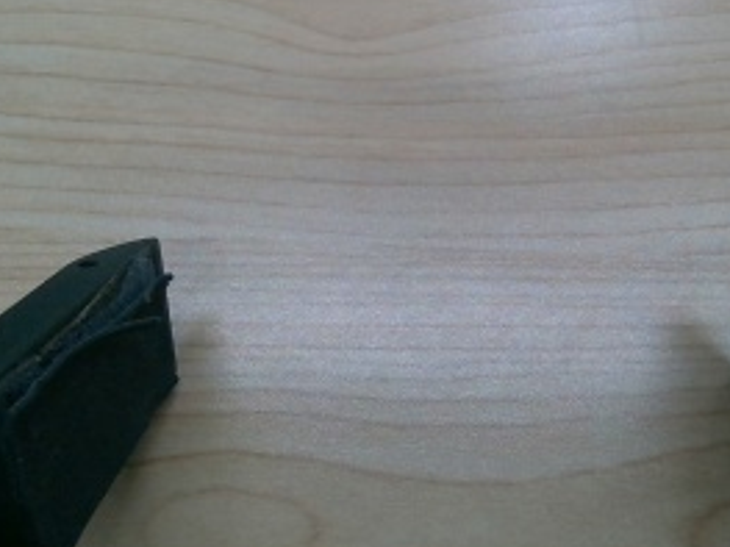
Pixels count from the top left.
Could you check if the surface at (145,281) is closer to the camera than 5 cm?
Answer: no
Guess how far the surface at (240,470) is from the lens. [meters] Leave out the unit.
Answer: 0.09
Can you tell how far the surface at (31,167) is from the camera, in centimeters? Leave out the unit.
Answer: 12
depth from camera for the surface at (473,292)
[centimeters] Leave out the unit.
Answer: 10
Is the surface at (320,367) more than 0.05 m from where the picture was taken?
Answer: yes
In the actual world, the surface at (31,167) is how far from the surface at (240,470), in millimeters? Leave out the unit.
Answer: 71
